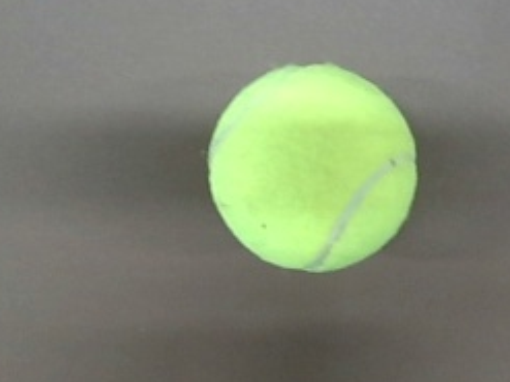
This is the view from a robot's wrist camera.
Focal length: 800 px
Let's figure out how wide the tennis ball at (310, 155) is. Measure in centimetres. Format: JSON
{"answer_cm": 6.3}

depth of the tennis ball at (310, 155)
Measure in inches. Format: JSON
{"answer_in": 9.2}

